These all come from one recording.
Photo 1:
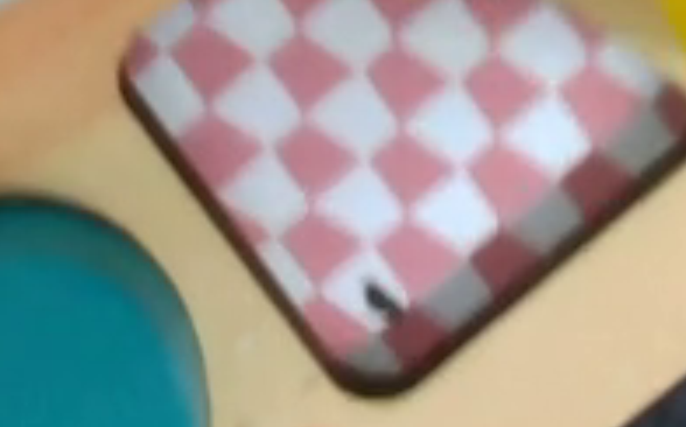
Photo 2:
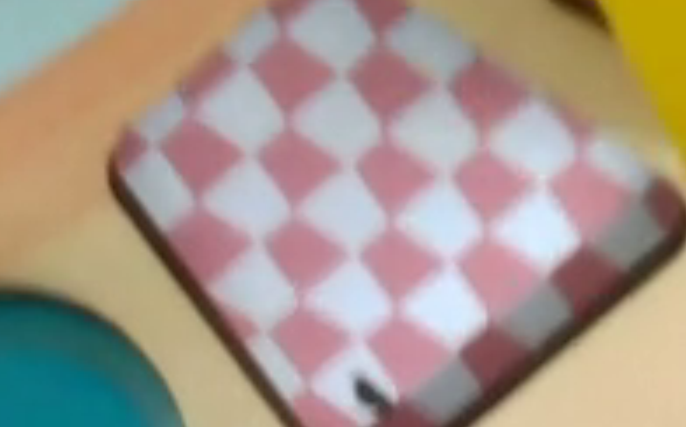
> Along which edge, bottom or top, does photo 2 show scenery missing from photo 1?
top
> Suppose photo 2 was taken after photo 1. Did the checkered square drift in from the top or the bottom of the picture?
the top
